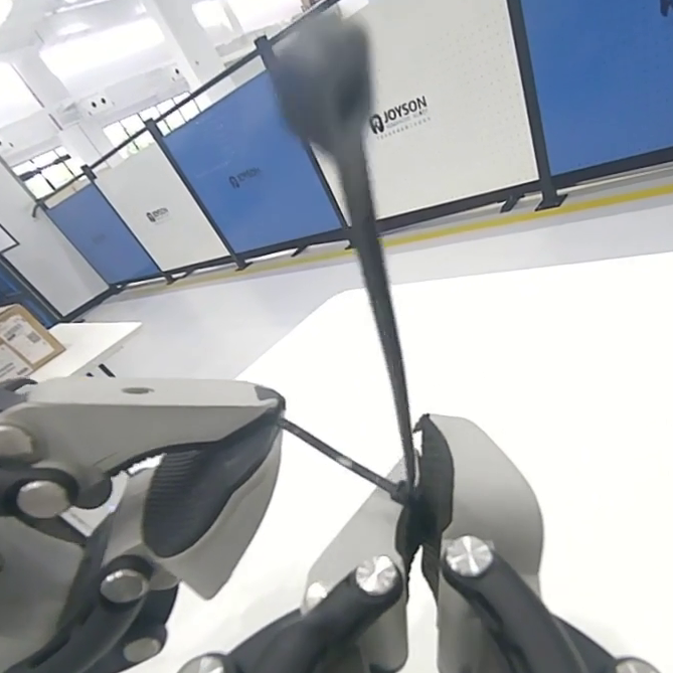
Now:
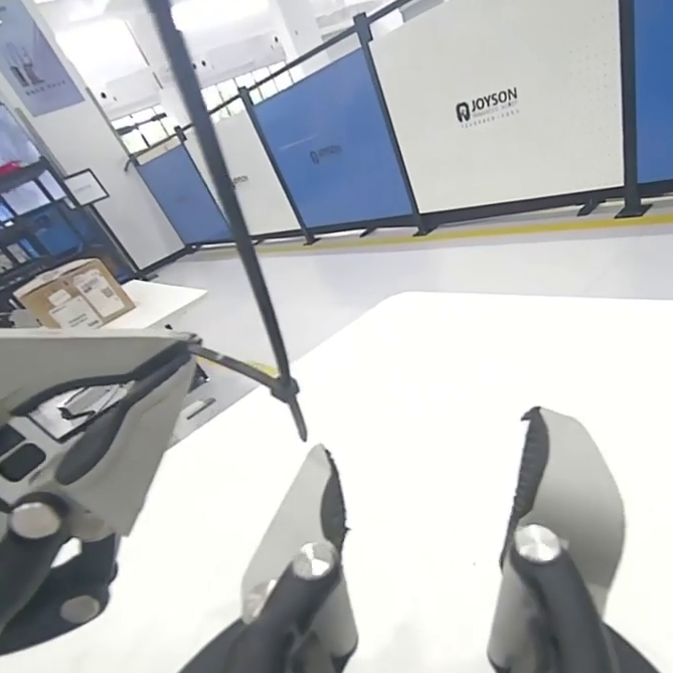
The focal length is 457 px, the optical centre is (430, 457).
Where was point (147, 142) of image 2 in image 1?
[53, 185]
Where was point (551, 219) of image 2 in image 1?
[477, 218]
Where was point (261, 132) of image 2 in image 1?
[175, 163]
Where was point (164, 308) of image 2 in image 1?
[97, 346]
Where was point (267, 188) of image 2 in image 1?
[188, 218]
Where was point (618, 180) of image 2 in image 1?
[532, 175]
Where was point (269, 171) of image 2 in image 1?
[188, 201]
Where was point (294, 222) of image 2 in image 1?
[222, 249]
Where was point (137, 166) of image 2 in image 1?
[46, 210]
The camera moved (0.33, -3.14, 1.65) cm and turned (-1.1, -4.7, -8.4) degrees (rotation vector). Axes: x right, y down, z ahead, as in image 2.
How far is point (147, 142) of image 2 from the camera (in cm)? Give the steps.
In image 1: (53, 185)
Lens distortion: too large to triangulate
Depth by eye ≈ 429.9 cm
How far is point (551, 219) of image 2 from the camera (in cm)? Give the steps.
In image 1: (477, 218)
Lens distortion: small
Without the rotation = (477, 218) rotated by (1.1, 4.7, 8.4) degrees = (552, 215)
Shift in y = 215 - 219 = -4 px, too small to triangulate
Depth by eye ≈ 230.3 cm
